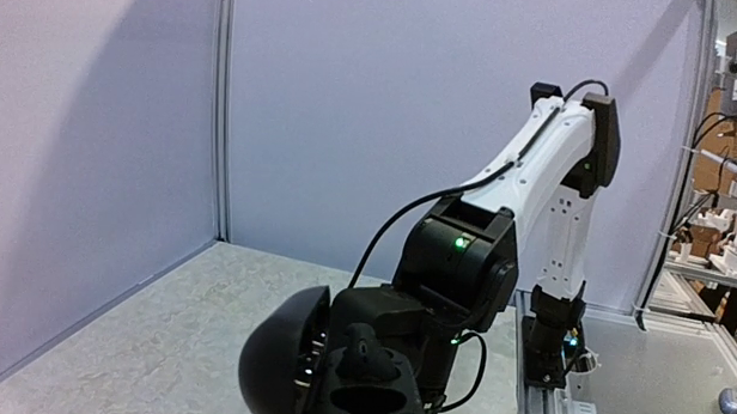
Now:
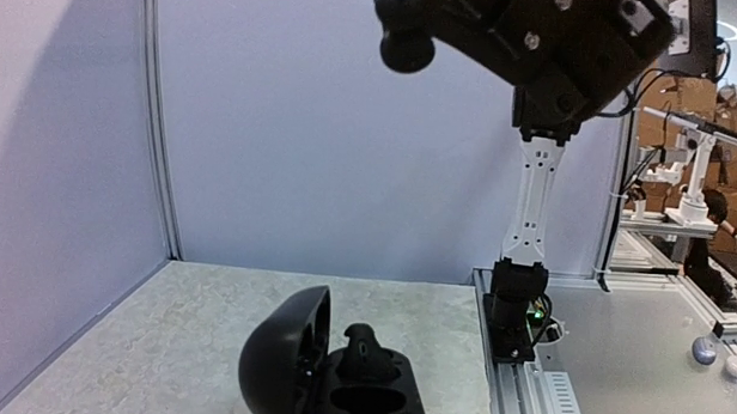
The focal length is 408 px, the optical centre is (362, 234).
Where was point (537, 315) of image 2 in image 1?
[573, 343]
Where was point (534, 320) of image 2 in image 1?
[569, 347]
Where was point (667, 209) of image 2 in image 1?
[711, 256]
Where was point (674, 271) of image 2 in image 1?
[710, 318]
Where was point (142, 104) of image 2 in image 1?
[210, 85]
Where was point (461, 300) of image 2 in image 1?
[500, 320]
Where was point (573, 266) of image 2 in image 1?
[614, 300]
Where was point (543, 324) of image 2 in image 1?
[577, 353]
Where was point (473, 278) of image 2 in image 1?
[514, 299]
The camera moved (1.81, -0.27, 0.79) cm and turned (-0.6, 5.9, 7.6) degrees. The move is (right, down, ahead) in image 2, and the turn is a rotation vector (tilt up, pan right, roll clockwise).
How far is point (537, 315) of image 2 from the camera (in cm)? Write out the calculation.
Same point in image 1: (573, 343)
Lens distortion: too large to triangulate
Depth by eye ≈ 64.7 cm
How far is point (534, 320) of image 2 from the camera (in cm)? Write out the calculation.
Same point in image 1: (569, 347)
Lens distortion: too large to triangulate
Depth by eye ≈ 64.6 cm
